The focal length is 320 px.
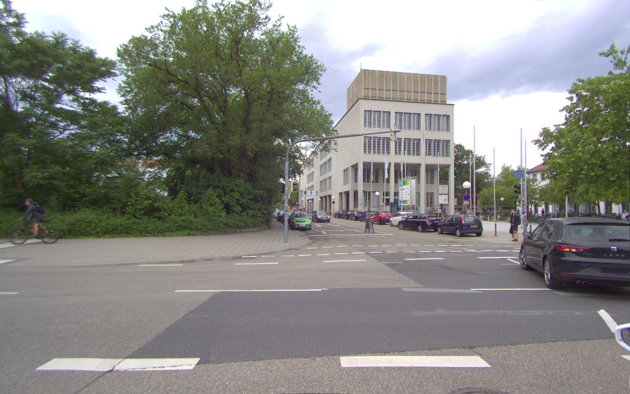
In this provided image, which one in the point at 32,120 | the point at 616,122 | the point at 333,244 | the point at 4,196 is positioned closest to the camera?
the point at 333,244

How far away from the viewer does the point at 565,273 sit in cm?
599

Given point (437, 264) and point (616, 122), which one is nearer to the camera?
point (437, 264)

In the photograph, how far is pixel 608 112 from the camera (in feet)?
61.7

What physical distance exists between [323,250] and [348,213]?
39.8m

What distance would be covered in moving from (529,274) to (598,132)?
69.2 feet

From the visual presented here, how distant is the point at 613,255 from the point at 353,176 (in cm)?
5334

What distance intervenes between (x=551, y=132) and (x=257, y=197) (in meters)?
21.2

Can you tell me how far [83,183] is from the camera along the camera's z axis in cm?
1755

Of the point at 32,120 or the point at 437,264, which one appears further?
the point at 32,120

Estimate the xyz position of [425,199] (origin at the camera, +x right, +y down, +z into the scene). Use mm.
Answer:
(20617, 41, 61400)

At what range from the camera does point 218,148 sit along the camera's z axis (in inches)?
943

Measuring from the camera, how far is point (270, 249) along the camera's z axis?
13.3 metres

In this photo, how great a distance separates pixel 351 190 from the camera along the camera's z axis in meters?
58.3

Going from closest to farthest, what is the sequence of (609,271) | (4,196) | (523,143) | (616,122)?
(609,271)
(4,196)
(616,122)
(523,143)

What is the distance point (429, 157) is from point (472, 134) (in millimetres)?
22427

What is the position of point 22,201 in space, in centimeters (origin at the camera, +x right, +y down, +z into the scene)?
(-1520, 9, 1666)

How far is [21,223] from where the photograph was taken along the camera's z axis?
1535 centimetres

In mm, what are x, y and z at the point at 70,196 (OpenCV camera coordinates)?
(-13309, -135, 17404)

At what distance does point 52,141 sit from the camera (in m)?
16.1

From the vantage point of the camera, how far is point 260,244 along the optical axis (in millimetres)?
15006

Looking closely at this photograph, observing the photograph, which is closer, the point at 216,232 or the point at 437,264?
the point at 437,264

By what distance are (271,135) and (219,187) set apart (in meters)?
4.97
